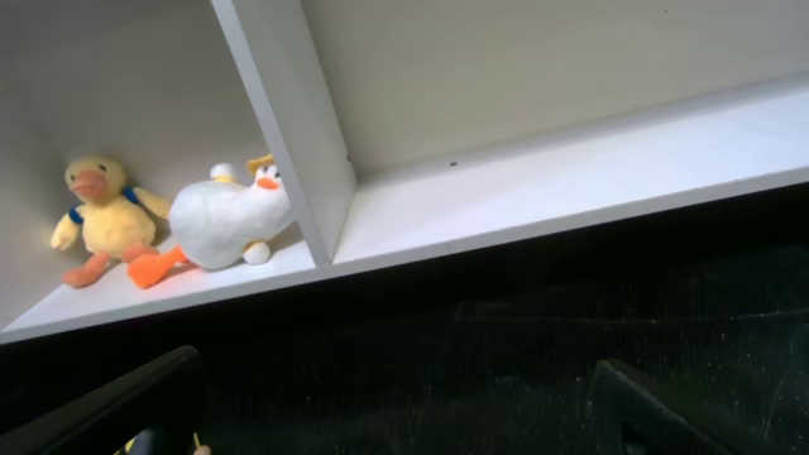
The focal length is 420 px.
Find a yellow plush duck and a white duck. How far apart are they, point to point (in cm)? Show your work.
Yellow plush duck: at (110, 219), depth ≈ 41.3 cm
White duck: at (229, 215), depth ≈ 33.5 cm
Offset across the image ≈ 15.3 cm
Depth offset = 41.3 − 33.5 = 7.8 cm
Distance = √(offset across the image² + depth offset²) = √(15.3² + 7.8²) = 17.2 cm
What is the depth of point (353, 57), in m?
0.420
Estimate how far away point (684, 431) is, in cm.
6.9
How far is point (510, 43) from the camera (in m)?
0.421
